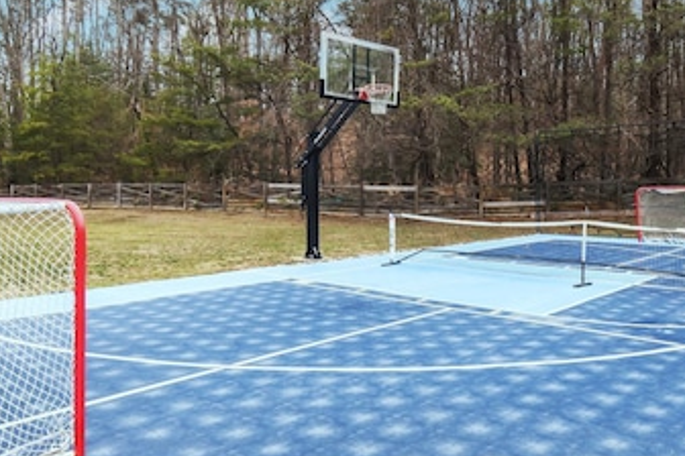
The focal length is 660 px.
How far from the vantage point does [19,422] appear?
3951 mm

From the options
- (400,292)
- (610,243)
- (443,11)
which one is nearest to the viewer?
(400,292)

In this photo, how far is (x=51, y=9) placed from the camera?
113ft

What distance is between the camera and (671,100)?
21.3 m

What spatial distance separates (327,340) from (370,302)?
1.98m

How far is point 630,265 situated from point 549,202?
944 cm

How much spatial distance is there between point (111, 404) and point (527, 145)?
17582 mm

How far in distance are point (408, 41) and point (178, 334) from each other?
698 inches

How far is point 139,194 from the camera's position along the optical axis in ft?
89.4

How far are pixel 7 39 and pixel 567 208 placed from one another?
28.2m

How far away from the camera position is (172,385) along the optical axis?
4624 millimetres

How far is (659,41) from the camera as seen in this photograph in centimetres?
1989

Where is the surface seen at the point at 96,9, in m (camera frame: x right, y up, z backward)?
(-12.60, 11.23, -34.39)

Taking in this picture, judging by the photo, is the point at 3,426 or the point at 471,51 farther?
the point at 471,51

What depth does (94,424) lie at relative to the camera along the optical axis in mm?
3915

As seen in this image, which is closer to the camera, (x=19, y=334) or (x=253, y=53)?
(x=19, y=334)

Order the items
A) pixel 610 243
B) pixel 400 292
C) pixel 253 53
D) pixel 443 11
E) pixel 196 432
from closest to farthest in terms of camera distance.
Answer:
pixel 196 432
pixel 400 292
pixel 610 243
pixel 443 11
pixel 253 53

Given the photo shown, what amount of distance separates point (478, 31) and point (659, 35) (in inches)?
228

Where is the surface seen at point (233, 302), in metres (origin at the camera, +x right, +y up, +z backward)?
(-1.29, -0.89, -7.80)

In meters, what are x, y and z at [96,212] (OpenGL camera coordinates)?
(-9.31, 0.56, -25.18)

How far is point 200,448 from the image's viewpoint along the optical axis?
352cm

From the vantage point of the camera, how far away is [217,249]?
13734mm

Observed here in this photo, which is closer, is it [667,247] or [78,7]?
[667,247]
